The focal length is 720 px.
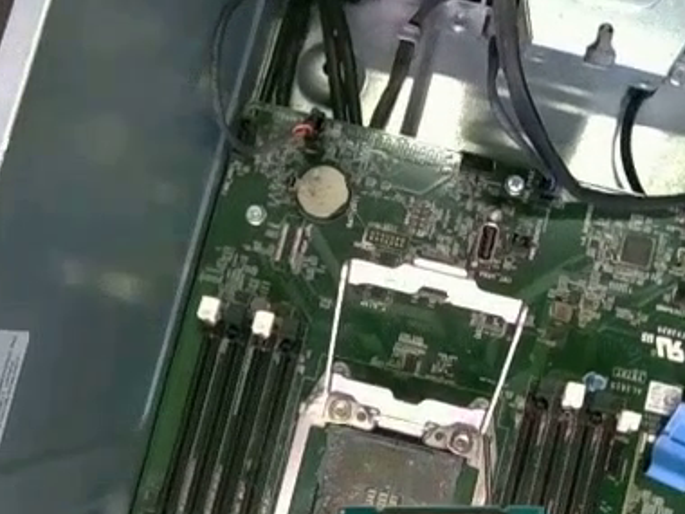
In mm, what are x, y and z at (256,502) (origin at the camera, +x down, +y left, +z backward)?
(96, 33, -276)

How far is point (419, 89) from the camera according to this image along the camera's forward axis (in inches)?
12.30

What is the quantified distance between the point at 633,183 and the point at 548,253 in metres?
0.05

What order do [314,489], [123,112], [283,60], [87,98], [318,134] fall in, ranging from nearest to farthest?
[87,98], [123,112], [314,489], [318,134], [283,60]

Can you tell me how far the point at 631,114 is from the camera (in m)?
0.30

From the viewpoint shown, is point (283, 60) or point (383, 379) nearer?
point (383, 379)

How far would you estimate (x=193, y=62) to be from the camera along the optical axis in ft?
0.79

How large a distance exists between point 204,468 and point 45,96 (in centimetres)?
17.0

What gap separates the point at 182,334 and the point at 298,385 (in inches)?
1.99

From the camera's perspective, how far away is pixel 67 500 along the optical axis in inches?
8.63

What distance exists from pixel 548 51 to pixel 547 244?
9.4 centimetres

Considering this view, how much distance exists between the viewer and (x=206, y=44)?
0.817ft

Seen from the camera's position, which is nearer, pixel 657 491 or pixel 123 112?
pixel 123 112

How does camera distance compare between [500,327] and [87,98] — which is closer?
[87,98]

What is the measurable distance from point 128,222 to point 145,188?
1.3cm

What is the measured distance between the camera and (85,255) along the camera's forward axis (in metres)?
0.20

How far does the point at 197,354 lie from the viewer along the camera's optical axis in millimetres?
287

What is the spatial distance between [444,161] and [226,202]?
90 millimetres

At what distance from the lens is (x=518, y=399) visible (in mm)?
273

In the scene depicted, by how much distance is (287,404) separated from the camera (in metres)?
0.28

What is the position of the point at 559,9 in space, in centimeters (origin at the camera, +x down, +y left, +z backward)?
(-7.3, -6.4, -21.1)

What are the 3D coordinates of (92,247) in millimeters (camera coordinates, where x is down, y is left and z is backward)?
(-2, 67, -199)

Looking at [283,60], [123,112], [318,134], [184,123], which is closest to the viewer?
[123,112]
